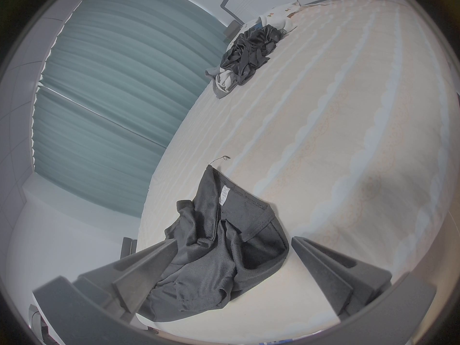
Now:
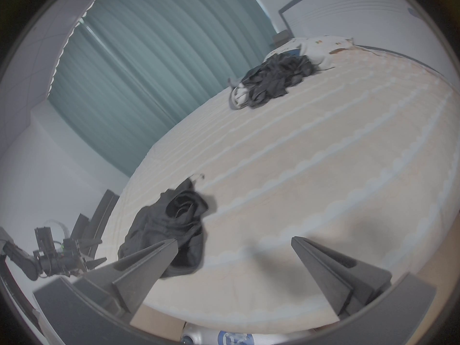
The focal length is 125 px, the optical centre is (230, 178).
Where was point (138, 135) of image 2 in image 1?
[135, 172]
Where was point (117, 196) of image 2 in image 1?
[135, 240]
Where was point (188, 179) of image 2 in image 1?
[210, 167]
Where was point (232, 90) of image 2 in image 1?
[214, 80]
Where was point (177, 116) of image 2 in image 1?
[165, 139]
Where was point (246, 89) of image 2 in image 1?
[229, 70]
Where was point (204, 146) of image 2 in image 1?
[210, 137]
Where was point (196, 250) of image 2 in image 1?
[271, 232]
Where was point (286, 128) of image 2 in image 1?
[291, 75]
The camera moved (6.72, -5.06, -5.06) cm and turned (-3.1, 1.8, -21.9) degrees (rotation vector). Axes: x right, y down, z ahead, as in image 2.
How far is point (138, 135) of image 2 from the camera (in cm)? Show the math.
Match in image 1: (135, 172)
Lens distortion: too large to triangulate
Estimated depth ≈ 159.3 cm
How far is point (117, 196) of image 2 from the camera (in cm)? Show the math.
Match in image 1: (135, 240)
Lens distortion: too large to triangulate
Estimated depth ≈ 179.9 cm
